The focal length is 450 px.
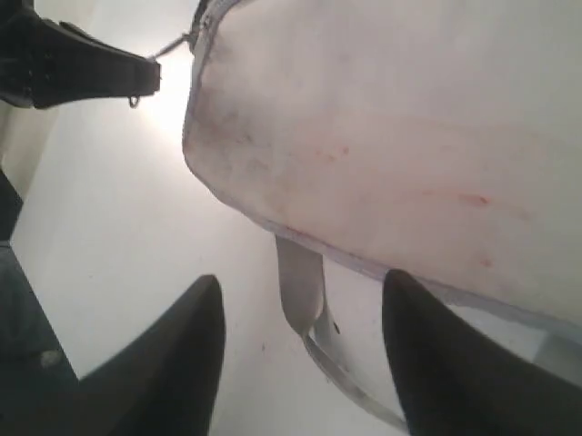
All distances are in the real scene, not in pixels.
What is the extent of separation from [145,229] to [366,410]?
353 mm

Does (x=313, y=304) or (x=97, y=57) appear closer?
(x=97, y=57)

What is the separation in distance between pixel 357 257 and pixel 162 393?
0.179 metres

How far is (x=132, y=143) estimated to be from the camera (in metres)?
0.627

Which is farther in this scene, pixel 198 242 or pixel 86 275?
pixel 86 275

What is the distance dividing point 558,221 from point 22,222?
0.906 m

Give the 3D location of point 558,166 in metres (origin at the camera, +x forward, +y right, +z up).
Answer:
(0.187, 0.111, 0.013)

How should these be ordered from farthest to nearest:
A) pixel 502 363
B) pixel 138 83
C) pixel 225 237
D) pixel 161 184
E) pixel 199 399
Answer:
pixel 161 184 > pixel 225 237 > pixel 138 83 > pixel 199 399 > pixel 502 363

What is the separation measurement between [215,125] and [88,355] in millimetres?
394

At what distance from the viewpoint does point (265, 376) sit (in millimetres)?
373

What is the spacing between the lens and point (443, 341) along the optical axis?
83 millimetres

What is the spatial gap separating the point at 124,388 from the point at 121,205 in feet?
1.882

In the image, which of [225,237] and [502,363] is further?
[225,237]

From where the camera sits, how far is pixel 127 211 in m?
0.593

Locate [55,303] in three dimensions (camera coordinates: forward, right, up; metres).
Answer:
(0.670, -0.348, -0.156)

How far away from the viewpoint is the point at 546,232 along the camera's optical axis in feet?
0.597

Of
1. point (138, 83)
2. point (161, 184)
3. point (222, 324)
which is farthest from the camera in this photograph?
point (161, 184)

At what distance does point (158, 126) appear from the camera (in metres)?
0.589

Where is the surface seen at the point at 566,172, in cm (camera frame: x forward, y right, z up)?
(18.4, 11.3, 1.1)

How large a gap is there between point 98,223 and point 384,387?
1.591 ft

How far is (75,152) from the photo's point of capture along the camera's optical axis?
75.8cm

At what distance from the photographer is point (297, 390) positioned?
348 millimetres

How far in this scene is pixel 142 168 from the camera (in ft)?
1.946
